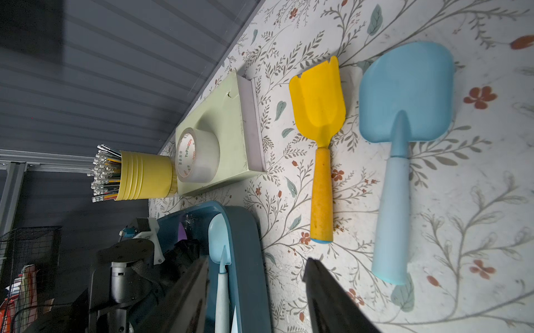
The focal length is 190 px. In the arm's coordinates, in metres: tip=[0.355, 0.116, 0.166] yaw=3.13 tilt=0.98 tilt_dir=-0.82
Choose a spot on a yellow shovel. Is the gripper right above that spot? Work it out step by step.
Yellow shovel: at (316, 93)
Where the gripper would land: (260, 269)
Error right in the picture ≈ -0.037 m, ignoring height (the point only appears right of the landing spot because of the viewpoint)
Error up in the picture ≈ 0.161 m
Picture right, in the arm's axes = (cos(yaw), sin(yaw)) = (cos(3.13), sin(3.13)) = (-1.000, 0.012)
Picture up, in the arm's axes = (-sin(yaw), cos(yaw)) = (-0.012, -1.000)
Move = error right * picture right + error up * picture up = -0.037 * (-1.000, 0.012) + 0.161 * (-0.012, -1.000) = (0.035, -0.161) m
New position = tip + move = (0.355, 0.116) + (0.035, -0.161) = (0.390, -0.045) m
Length of the move = sqrt(0.035^2 + (-0.161)^2) = 0.165 m
Lined up (within 0.02 m)? 0.165 >= 0.02, so no
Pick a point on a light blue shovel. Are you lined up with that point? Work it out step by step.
Light blue shovel: at (407, 82)
Where the gripper would land: (260, 269)
Error right in the picture ≈ 0.053 m
Error up in the picture ≈ 0.136 m
Picture right, in the arm's axes = (cos(yaw), sin(yaw)) = (cos(3.13), sin(3.13)) = (-1.000, 0.012)
Picture up, in the arm's axes = (-sin(yaw), cos(yaw)) = (-0.012, -1.000)
Move = error right * picture right + error up * picture up = 0.053 * (-1.000, 0.012) + 0.136 * (-0.012, -1.000) = (-0.055, -0.135) m
New position = tip + move = (0.355, 0.116) + (-0.055, -0.135) = (0.300, -0.019) m
Length of the move = sqrt((-0.055)^2 + (-0.135)^2) = 0.146 m
Lined up (within 0.02 m)? 0.146 >= 0.02, so no
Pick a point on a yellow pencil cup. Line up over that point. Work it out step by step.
Yellow pencil cup: at (147, 170)
Where the gripper would land: (260, 269)
Error right in the picture ≈ -0.430 m
Error up in the picture ≈ 0.094 m
Picture right, in the arm's axes = (cos(yaw), sin(yaw)) = (cos(3.13), sin(3.13)) = (-1.000, 0.012)
Picture up, in the arm's axes = (-sin(yaw), cos(yaw)) = (-0.012, -1.000)
Move = error right * picture right + error up * picture up = -0.430 * (-1.000, 0.012) + 0.094 * (-0.012, -1.000) = (0.429, -0.099) m
New position = tip + move = (0.355, 0.116) + (0.429, -0.099) = (0.784, 0.017) m
Length of the move = sqrt(0.429^2 + (-0.099)^2) = 0.440 m
Lined up before the move (within 0.02 m)? 0.440 >= 0.02, so no
